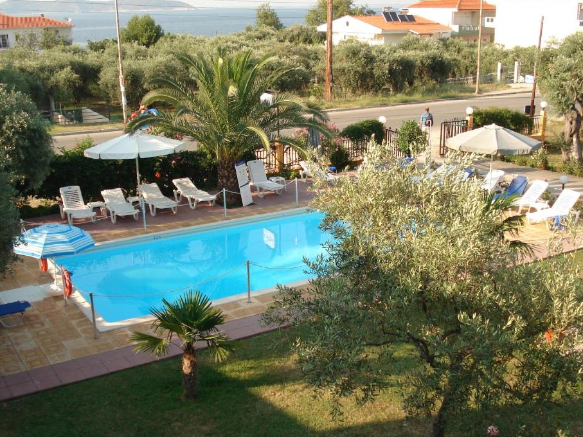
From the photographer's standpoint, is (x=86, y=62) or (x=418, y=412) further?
(x=86, y=62)

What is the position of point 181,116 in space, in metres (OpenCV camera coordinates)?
(-2.86, -2.65, 16.47)

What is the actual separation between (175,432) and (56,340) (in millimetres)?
3376

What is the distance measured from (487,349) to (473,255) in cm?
83

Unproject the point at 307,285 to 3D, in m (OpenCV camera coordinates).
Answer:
(0.31, 1.30, 12.32)

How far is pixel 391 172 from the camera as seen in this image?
6.12 m

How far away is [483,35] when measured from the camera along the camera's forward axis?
7672cm

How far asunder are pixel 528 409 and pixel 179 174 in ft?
45.5

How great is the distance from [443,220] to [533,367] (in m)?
1.48

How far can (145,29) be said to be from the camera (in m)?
59.4

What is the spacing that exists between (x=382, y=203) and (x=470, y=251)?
1.07 meters

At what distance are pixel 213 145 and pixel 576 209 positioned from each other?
9268 millimetres

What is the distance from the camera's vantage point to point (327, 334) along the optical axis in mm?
5165

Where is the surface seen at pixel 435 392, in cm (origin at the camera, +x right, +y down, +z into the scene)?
(120, 145, 526)

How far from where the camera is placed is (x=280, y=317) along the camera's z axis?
6.12 meters

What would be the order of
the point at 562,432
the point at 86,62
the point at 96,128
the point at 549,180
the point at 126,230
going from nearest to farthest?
the point at 562,432, the point at 126,230, the point at 549,180, the point at 96,128, the point at 86,62

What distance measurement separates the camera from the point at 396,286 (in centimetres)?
541

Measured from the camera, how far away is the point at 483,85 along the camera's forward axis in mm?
47422

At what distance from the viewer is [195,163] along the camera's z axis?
17865mm

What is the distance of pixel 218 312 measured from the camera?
8239mm

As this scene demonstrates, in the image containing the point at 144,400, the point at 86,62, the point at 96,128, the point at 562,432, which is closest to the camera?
the point at 562,432

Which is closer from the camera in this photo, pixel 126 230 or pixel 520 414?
pixel 520 414

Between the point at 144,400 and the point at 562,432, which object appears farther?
the point at 144,400
